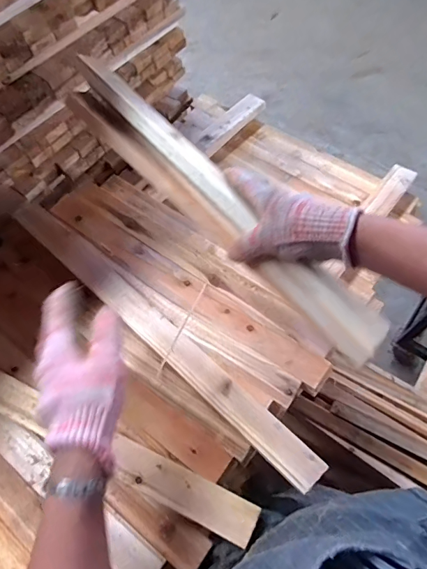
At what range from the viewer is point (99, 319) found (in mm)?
371

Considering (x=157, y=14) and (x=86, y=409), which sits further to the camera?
(x=157, y=14)

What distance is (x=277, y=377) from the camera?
20.33 inches

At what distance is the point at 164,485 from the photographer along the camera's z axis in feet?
1.471

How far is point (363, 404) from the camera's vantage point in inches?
48.34

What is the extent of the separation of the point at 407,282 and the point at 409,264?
19mm

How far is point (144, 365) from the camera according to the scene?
21.08 inches

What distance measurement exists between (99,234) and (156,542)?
1.419ft

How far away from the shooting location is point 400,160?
2.595 meters

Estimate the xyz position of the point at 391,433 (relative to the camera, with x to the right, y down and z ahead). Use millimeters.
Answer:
(524, 440, 1175)

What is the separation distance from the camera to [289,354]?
533 mm

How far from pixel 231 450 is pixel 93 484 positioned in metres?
0.201

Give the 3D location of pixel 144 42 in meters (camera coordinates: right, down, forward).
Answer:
(-0.121, -0.426, 0.700)

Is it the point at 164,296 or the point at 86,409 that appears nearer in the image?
the point at 86,409

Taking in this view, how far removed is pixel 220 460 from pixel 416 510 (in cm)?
24.2

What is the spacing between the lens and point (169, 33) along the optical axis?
73.1cm

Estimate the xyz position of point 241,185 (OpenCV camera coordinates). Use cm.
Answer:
(3.2, -11.3, 45.7)

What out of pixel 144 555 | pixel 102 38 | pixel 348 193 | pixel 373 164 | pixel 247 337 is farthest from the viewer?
pixel 373 164

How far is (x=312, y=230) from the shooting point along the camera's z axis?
383mm

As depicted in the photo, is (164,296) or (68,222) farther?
(68,222)

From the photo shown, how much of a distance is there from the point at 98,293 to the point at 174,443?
9.23 inches

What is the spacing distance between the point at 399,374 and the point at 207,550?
1.980 m

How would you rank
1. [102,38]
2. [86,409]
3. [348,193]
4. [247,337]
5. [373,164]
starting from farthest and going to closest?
[373,164]
[348,193]
[102,38]
[247,337]
[86,409]
